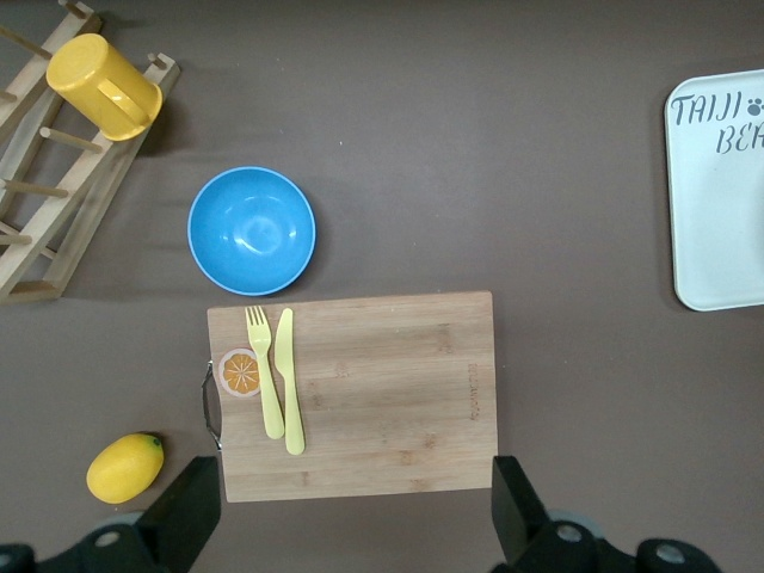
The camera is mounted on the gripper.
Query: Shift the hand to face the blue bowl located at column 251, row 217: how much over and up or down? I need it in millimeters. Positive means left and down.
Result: [+142, -114]
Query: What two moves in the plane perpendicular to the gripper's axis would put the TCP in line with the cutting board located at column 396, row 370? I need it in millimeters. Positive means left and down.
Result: [-23, +62]
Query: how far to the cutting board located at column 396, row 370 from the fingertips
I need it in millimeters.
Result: 377
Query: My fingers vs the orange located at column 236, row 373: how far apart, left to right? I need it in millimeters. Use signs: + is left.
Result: +163
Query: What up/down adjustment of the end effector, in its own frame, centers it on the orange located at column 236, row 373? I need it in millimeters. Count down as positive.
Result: +65
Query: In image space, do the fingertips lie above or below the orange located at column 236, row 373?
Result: below
